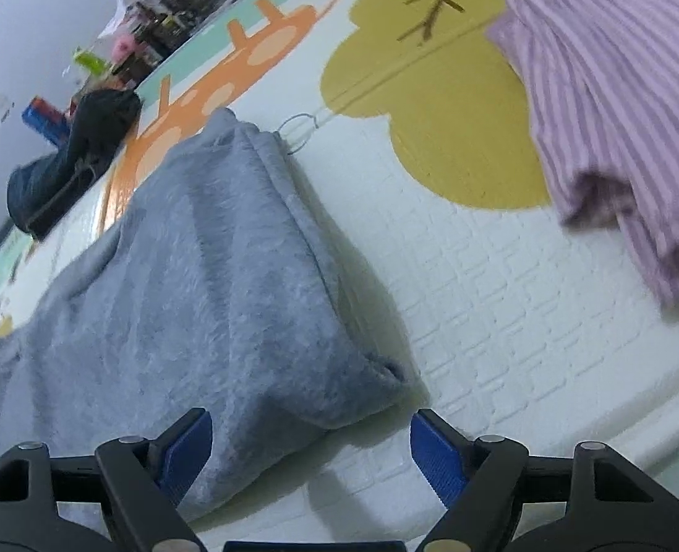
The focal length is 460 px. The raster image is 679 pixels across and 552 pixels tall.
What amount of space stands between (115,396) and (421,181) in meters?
0.24

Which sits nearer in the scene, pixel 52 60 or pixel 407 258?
pixel 407 258

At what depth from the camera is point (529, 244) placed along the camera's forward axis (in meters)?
0.20

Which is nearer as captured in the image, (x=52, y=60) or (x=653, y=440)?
(x=653, y=440)

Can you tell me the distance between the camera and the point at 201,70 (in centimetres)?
62.6

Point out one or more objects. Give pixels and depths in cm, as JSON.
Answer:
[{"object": "folded pink striped garment", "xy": [658, 102], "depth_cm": 13.8}, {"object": "worktop", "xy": [627, 424], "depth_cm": 13.8}]

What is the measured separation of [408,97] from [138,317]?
9.10 inches

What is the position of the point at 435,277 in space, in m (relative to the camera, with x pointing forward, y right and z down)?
(0.213, 0.045, 0.000)

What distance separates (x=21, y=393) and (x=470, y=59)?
476 mm

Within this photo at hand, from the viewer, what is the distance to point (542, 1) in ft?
0.64

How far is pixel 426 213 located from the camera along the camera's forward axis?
9.34 inches

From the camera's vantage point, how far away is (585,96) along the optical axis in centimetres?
17.7

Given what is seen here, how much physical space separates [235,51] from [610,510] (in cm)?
66.6

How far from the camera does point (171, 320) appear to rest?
0.26m

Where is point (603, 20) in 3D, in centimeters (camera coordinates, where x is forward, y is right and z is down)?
(17.4, 13.0, -12.7)

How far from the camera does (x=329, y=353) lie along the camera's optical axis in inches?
6.60

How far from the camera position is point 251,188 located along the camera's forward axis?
268 millimetres
